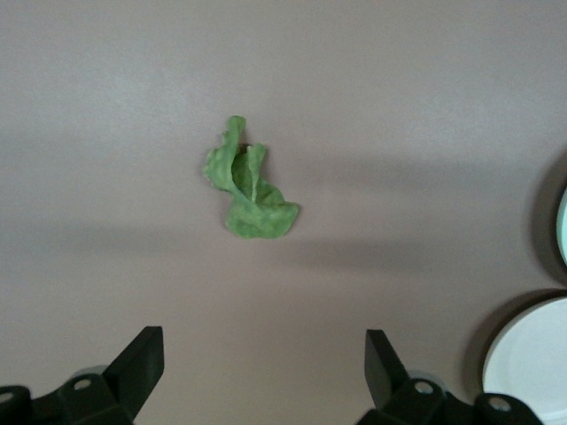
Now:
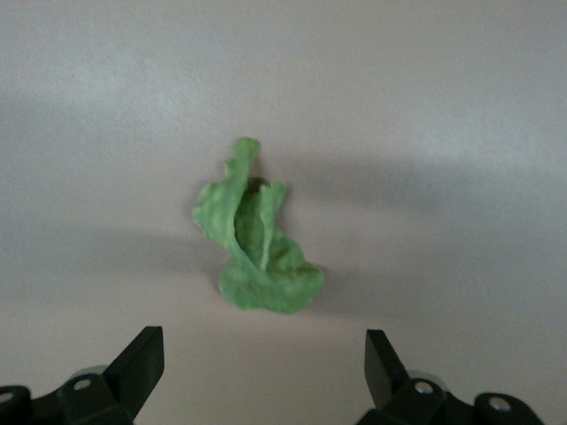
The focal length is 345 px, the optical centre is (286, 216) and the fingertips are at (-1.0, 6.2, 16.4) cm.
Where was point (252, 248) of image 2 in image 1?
[245, 189]
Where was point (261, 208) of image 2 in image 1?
[249, 161]
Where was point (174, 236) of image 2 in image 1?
[191, 190]
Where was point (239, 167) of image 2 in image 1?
[232, 135]
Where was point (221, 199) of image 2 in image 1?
[221, 158]
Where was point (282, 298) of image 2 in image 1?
[268, 223]
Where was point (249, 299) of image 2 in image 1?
[247, 228]
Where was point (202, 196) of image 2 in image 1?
[208, 158]
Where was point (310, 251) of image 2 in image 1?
[287, 192]
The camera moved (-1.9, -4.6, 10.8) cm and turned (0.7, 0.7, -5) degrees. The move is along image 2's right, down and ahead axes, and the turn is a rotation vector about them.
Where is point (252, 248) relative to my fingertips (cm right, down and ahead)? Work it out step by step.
Match in image 1: (245, 189)
Lens distortion: small
With the camera's turn undone = (245, 189) rotated by (-0.7, -0.7, 5) degrees = (243, 190)
Disparity in y = 190 - 248 = -58 px
Pixels from centre = 190 - 216 = -26 px
Depth = (focal length × move down - pixels from centre × move ahead) / disparity = (345 × (-4.6) - (-26) × 10.8) / (-58) = (-1587 - (-280.8)) / (-58) = -1306.2 / (-58) = 22.5 cm
Right of the camera = (x - centre x) × depth / focal length = (252 - 286) × 22.5 / 345 = -2.2 cm
Down from the camera = (y - centre y) × depth / focal length = (248 - 216) × 22.5 / 345 = 2.1 cm
Offset = (right, down, depth) - fingertips = (-2.2, 2.1, 22.5) - (-1.0, 6.2, 16.4) = (-1.2, -4.1, 6.1) cm
Would closing now pinch that exact spot? no
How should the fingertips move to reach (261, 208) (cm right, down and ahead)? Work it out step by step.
Match in image 1: (249, 161)
Lens distortion: small
With the camera's turn undone = (249, 161) rotated by (-0.7, -0.7, 5) degrees = (250, 162)
Disparity in y = 162 - 208 = -46 px
Pixels from centre = 162 - 216 = -54 px
Depth = (focal length × move down - pixels from centre × move ahead) / disparity = (345 × (-4.6) - (-54) × 10.8) / (-46) = (-1587 - (-583.2)) / (-46) = -1003.8 / (-46) = 21.8 cm
Right of the camera = (x - centre x) × depth / focal length = (261 - 286) × 21.8 / 345 = -1.6 cm
Down from the camera = (y - centre y) × depth / focal length = (208 - 216) × 21.8 / 345 = -0.5 cm
Offset = (right, down, depth) - fingertips = (-1.6, -0.5, 21.8) - (-1.0, 6.2, 16.4) = (-0.6, -6.7, 5.4) cm
Would closing now pinch that exact spot? no
